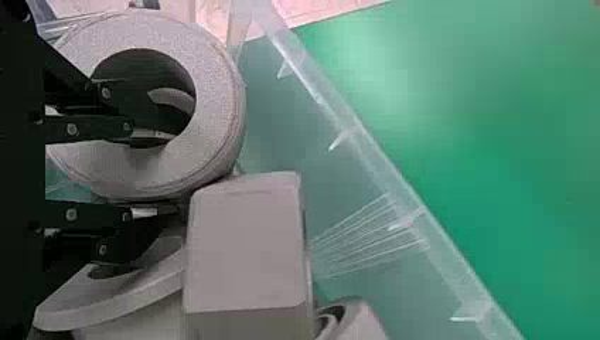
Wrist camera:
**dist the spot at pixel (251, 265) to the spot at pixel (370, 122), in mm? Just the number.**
266

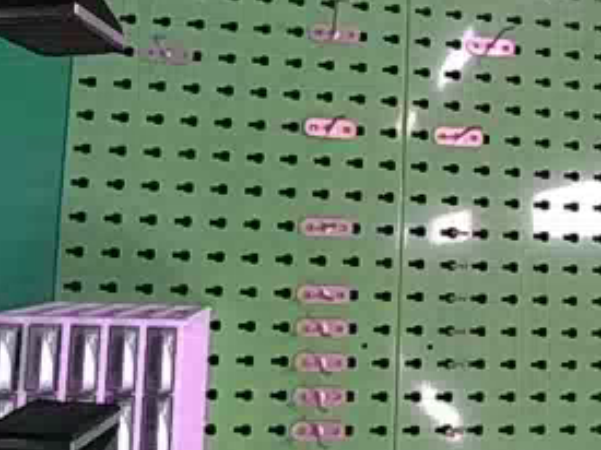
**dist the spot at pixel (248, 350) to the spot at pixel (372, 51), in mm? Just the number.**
493

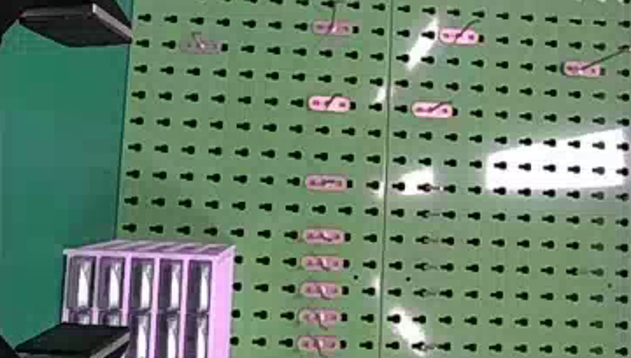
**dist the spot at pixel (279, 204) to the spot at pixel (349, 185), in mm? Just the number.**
141

